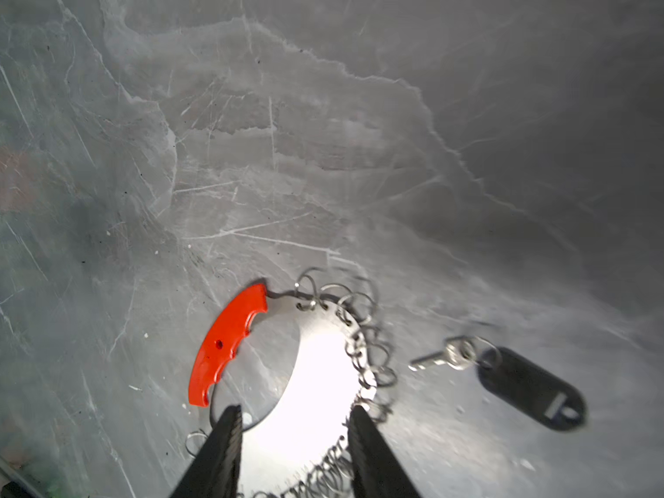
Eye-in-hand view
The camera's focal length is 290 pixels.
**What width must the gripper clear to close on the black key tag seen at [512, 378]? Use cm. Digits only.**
2.3

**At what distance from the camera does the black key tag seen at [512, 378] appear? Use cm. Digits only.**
15.4

